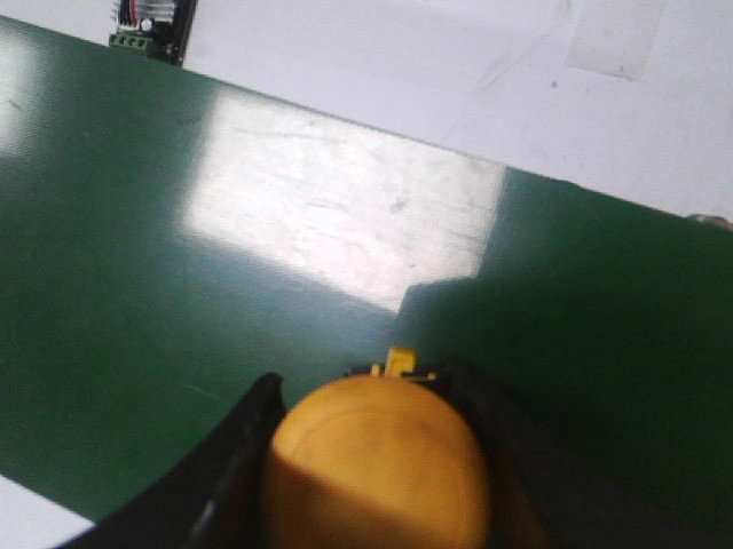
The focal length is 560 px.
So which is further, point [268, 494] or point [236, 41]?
point [236, 41]
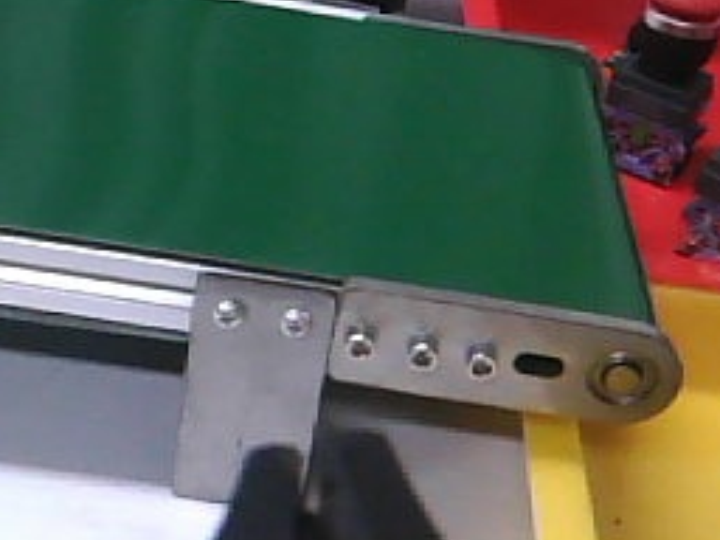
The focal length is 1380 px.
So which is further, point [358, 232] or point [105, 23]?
point [105, 23]
